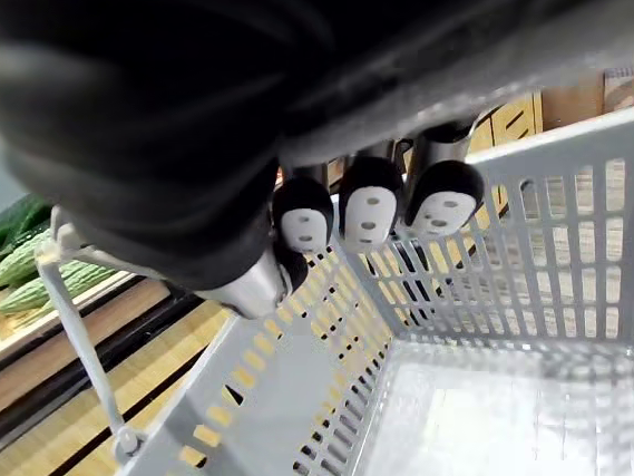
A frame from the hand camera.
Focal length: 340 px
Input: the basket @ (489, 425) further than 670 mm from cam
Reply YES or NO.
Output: NO
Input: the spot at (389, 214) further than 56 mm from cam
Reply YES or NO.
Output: YES
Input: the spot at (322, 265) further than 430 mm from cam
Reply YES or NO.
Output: NO
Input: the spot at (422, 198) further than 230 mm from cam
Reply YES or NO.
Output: NO
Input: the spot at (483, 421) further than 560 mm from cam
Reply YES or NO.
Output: NO
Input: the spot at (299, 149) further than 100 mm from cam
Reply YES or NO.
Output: NO
